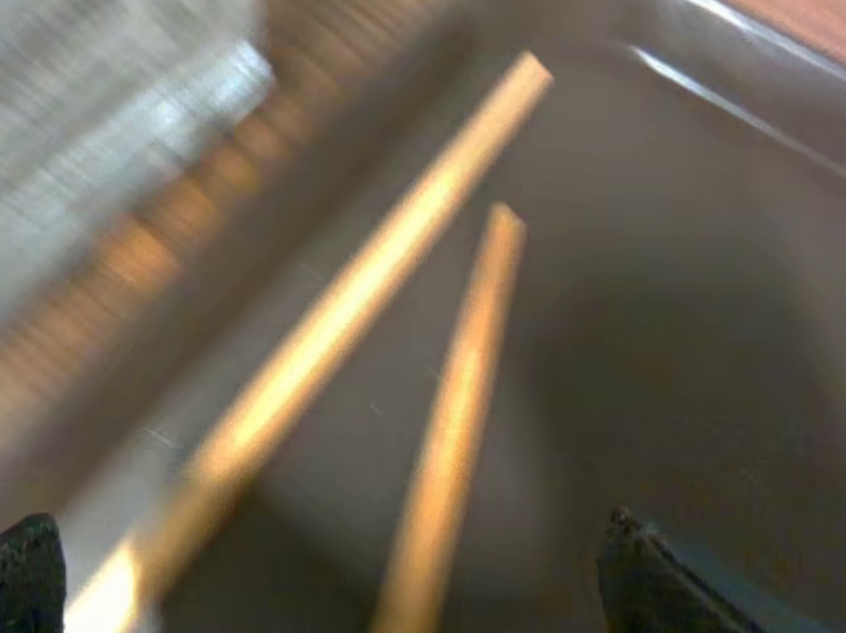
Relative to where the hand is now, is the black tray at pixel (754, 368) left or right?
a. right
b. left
a.
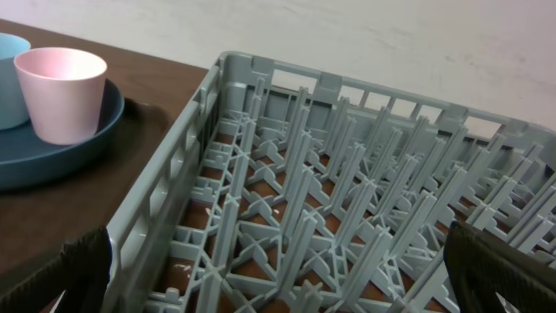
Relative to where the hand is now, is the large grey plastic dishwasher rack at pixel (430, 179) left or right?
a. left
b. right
b.
